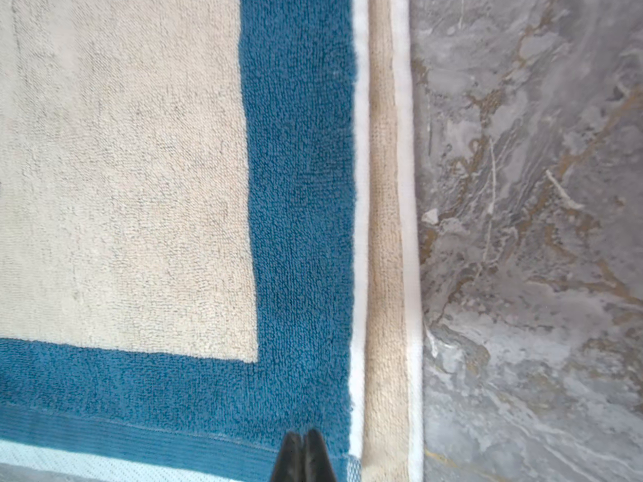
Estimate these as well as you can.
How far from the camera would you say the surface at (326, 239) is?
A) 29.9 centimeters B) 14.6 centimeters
B)
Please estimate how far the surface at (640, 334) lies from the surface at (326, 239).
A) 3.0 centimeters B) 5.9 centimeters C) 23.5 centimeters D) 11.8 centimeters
D)
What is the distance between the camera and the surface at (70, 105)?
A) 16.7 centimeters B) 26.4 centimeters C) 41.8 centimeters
A)
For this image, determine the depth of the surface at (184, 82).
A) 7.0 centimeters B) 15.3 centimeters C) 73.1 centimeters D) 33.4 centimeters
B)
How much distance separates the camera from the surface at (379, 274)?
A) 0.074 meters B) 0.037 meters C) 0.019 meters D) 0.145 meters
D)
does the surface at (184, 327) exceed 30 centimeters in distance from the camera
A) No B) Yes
A)
